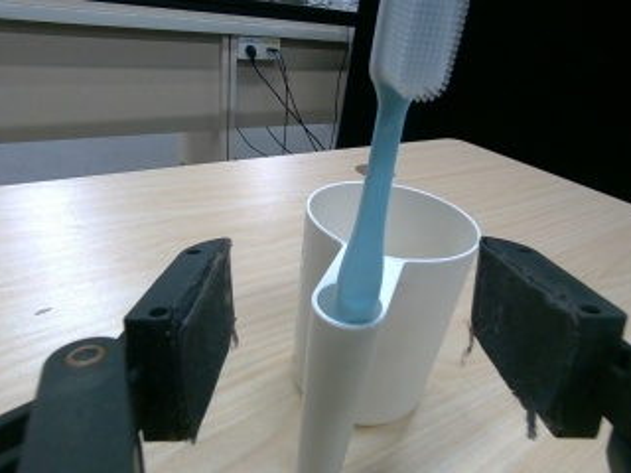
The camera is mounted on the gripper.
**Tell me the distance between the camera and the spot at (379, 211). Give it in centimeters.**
10.4 centimetres.

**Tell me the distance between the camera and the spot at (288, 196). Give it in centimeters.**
43.9 centimetres.

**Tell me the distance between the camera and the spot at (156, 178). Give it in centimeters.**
44.2 centimetres.

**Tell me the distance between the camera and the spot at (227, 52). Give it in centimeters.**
153.9 centimetres.

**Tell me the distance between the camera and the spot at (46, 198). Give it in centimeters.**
37.7 centimetres.

